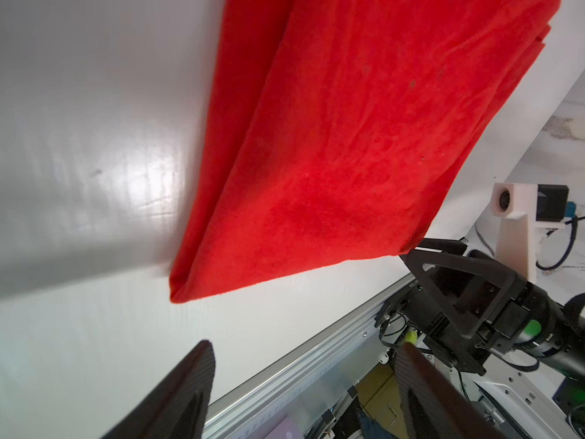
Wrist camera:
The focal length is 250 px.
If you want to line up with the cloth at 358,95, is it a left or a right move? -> Right
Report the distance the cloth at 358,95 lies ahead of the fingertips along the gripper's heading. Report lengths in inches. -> Approximately 2.4 inches
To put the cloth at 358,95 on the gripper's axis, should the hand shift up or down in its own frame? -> Up
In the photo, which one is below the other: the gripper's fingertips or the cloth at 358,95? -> The gripper's fingertips
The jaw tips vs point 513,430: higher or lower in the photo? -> Higher
